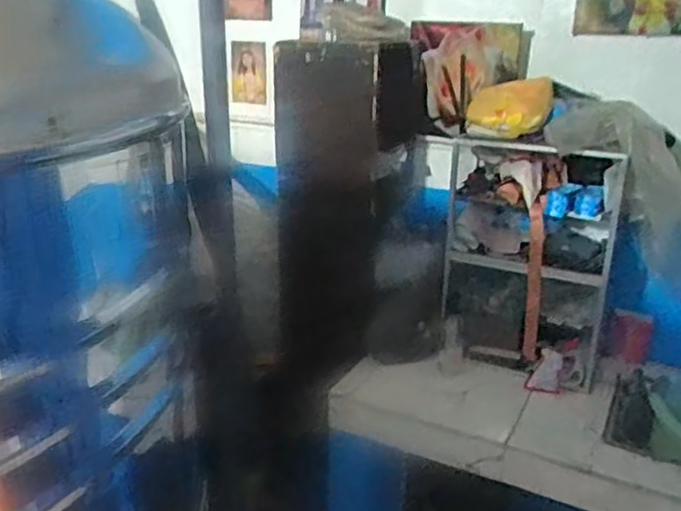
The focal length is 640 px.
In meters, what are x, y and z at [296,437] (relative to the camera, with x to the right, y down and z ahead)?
(-0.135, 0.562, 1.959)

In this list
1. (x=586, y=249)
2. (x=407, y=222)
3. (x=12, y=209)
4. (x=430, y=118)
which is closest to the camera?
(x=12, y=209)

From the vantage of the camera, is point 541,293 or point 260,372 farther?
point 260,372

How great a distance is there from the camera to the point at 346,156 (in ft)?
5.57

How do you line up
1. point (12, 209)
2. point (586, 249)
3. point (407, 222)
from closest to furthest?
point (12, 209) < point (586, 249) < point (407, 222)

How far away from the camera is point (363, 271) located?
182.1 cm

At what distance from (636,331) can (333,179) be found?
1.00m

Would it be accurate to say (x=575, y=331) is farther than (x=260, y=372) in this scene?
No

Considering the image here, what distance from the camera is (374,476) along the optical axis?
1.92 m

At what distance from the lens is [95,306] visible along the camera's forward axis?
1.769 feet

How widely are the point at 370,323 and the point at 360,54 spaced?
29.80 inches

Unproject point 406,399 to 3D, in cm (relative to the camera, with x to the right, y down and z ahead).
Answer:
(17.9, 39.0, 172.6)

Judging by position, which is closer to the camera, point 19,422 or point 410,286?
point 19,422

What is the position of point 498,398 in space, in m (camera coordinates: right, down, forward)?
(0.398, 0.360, 1.600)

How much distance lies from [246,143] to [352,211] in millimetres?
638

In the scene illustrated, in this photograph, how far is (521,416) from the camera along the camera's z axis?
155.7cm

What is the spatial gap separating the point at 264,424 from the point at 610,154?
4.090ft

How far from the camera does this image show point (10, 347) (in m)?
0.50

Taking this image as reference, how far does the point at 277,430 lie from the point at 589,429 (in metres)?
0.92

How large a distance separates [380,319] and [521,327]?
1.298ft

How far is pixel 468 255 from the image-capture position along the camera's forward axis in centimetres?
167.4

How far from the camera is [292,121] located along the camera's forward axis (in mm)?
1777

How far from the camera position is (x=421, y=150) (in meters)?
1.96
